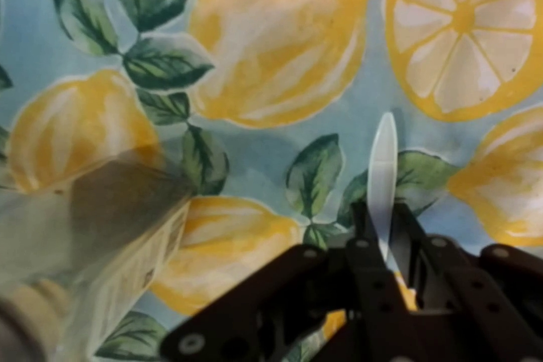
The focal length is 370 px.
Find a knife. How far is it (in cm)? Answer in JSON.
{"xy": [383, 176], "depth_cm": 16.3}
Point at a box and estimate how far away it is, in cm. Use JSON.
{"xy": [129, 272], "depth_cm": 12.6}
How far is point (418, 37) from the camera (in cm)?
14.6
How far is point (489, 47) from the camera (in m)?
0.146
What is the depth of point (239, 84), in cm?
15.7
